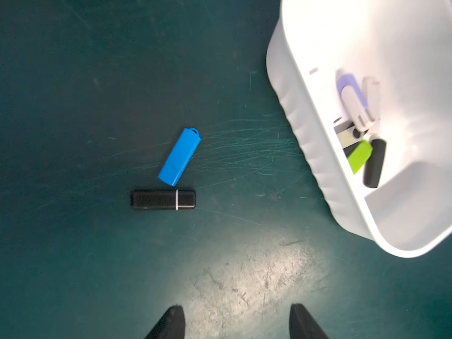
jaw alignment to the storage box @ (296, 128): right: 56 millimetres, then up: 44 millimetres
gripper advance to level with the blue flash drive @ (179, 157): 112 millimetres
measured fingertip distance to the black flash drive @ (162, 200): 116 millimetres
pre-approach TCP alignment for the blue flash drive @ (179, 157): left: 54 millimetres, then up: 26 millimetres
